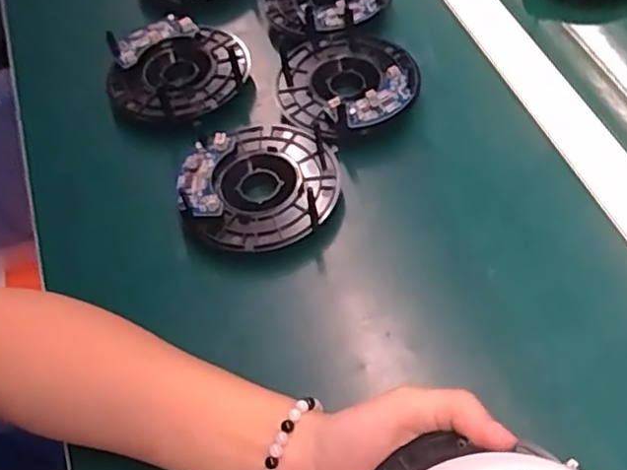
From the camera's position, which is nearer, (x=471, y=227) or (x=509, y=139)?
(x=471, y=227)

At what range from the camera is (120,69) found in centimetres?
49.3

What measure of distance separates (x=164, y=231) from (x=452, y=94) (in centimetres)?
23.4

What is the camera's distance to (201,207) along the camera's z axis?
1.303 feet

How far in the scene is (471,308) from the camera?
363 millimetres

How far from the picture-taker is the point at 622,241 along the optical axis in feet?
1.241

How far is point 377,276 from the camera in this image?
0.387 meters

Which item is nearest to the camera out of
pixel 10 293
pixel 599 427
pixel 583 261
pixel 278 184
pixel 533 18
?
pixel 599 427

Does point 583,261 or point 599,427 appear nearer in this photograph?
point 599,427

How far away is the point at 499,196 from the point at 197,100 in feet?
0.731

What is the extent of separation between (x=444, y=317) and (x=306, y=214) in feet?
0.349

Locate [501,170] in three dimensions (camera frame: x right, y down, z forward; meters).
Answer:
(0.128, -0.043, 0.427)

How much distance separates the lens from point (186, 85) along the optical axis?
48.0 cm

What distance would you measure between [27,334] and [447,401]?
209 millimetres

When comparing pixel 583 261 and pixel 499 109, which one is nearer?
pixel 583 261

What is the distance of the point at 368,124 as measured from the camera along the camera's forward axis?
43.3 centimetres

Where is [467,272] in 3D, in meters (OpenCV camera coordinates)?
(0.095, 0.023, 0.379)

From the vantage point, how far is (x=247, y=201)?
0.410 metres

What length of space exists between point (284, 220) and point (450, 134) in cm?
14.4

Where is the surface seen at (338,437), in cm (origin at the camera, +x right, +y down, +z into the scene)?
(1.1, 8.6, 25.9)

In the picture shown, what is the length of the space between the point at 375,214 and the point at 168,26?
22.0 centimetres

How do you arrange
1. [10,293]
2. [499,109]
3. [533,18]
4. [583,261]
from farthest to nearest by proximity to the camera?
[533,18] → [499,109] → [583,261] → [10,293]

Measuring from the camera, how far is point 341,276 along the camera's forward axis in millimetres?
391
